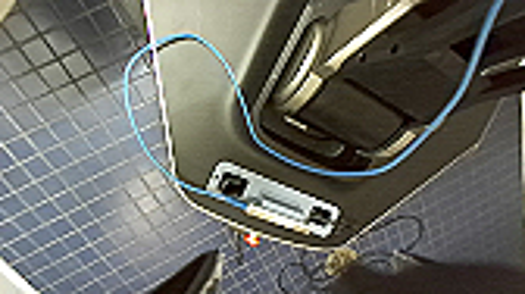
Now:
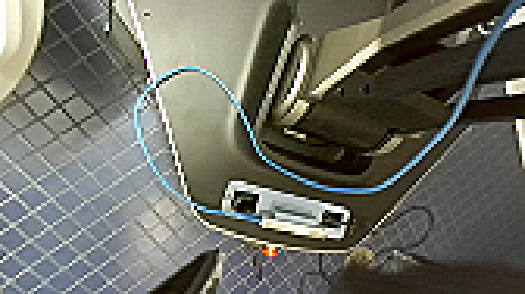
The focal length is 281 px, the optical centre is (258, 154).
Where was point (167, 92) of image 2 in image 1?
[165, 58]
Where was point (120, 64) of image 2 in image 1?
[126, 24]
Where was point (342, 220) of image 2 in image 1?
[330, 218]
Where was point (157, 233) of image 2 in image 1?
[144, 202]
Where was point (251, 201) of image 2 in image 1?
[239, 185]
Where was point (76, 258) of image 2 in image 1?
[59, 215]
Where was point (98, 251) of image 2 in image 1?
[82, 213]
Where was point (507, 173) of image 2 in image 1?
[507, 195]
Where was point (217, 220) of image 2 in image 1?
[202, 200]
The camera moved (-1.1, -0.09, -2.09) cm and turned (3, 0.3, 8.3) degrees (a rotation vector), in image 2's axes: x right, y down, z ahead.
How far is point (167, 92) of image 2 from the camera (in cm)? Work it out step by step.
Match in image 1: (165, 58)
Lens distortion: small
Without the rotation = (165, 58) rotated by (-3, -0.3, -8.3) degrees = (153, 88)
Disparity in x = 153 - 167 = -14 px
Pixels from centre = 153 - 258 = -105 px
Depth = (focal length × move right - pixels from centre × move ahead) / disparity = (281 × (-1.1) - (-105) × (-2.09)) / (-14) = (-309.1 - 219.45) / (-14) = -528.55 / (-14) = 37.8 cm
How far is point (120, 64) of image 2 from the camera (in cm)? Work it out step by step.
Match in image 1: (126, 24)
Lens distortion: small
Without the rotation = (126, 24) rotated by (-3, -0.3, -8.3) degrees = (111, 61)
Disparity in x = 111 - 120 = -9 px, too small to triangulate
Depth ≈ 63.9 cm
